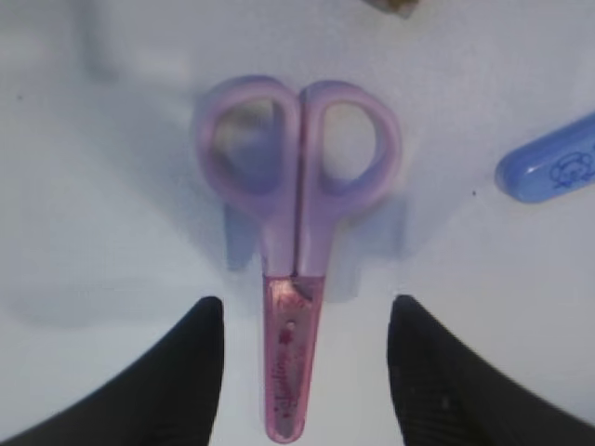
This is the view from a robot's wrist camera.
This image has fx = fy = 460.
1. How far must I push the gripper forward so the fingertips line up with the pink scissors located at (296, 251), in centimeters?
2.1
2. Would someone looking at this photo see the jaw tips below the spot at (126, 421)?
no
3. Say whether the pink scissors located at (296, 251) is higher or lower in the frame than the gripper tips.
higher
